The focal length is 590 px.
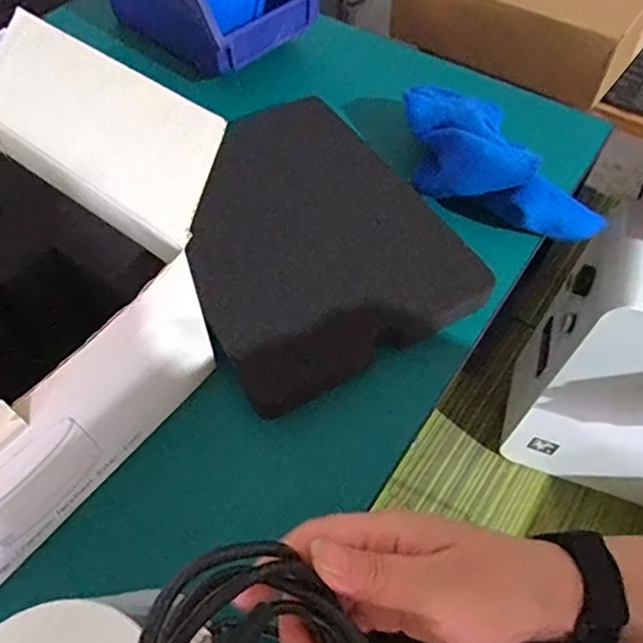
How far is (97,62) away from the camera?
13.78 inches

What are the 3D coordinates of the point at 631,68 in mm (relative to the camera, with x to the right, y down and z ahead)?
(364, -297, 691)

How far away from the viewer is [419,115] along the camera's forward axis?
501 mm

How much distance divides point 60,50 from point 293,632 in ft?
1.16

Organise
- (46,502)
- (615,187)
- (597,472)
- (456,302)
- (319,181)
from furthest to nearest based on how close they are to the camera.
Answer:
(615,187) → (597,472) → (319,181) → (456,302) → (46,502)

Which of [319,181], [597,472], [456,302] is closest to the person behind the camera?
[456,302]

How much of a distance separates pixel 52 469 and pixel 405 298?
0.847ft

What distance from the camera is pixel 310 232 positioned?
0.46 metres

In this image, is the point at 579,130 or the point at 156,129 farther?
the point at 579,130

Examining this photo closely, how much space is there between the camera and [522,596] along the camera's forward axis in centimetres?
26.2

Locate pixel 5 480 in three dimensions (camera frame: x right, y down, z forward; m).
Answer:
(-0.153, 0.077, 0.284)

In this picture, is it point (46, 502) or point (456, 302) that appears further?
point (456, 302)

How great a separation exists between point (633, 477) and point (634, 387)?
27.7 cm

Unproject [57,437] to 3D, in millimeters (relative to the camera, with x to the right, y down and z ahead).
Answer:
(-135, 60, 300)

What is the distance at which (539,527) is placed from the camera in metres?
1.10

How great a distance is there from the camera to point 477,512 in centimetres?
109.2

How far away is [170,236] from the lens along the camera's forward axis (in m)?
0.32

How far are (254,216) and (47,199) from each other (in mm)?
153

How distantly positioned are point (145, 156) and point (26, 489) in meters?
0.19

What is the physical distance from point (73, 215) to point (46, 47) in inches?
4.16

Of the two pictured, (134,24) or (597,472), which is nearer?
(134,24)

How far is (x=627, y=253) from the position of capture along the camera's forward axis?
0.77 m

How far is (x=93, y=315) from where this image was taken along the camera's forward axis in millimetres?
320
